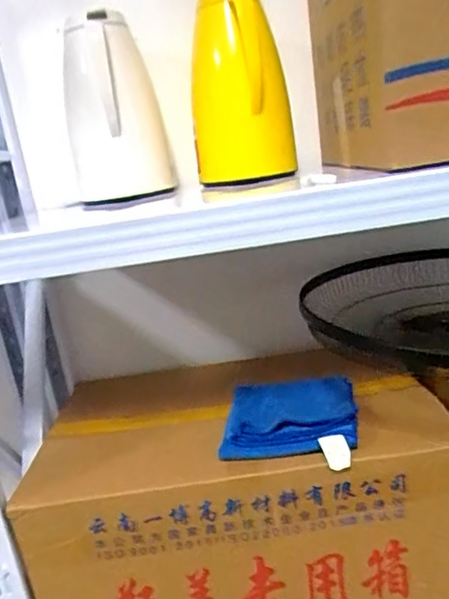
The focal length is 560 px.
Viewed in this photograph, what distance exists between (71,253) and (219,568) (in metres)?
0.431

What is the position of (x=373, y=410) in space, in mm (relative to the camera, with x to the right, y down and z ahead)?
(210, 157, 781)

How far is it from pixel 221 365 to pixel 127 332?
18.8cm

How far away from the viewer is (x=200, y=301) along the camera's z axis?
1074mm

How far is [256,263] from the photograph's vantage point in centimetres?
100.4

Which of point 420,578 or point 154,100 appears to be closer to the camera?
point 420,578

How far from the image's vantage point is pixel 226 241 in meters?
0.596

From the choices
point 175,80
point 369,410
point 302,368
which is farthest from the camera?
point 302,368

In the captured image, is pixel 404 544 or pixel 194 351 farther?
pixel 194 351

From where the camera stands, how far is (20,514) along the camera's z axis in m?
0.685

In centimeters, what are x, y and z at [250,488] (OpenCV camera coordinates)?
(3.1, 23.2, 67.9)

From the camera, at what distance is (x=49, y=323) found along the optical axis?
103.9 centimetres

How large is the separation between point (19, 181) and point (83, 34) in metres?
0.283

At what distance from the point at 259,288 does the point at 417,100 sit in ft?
1.599

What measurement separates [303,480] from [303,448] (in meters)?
0.040

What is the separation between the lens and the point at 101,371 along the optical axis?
106.2 centimetres

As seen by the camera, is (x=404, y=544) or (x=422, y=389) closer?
(x=404, y=544)

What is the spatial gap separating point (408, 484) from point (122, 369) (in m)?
0.577

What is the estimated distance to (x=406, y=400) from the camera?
79.5cm

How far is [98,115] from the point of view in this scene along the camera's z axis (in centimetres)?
82.7

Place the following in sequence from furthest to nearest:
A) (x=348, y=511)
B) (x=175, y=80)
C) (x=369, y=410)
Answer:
(x=175, y=80) > (x=369, y=410) > (x=348, y=511)

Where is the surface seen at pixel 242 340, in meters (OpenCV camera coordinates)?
(0.035, 0.078, 1.068)

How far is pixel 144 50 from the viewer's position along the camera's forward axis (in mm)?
911
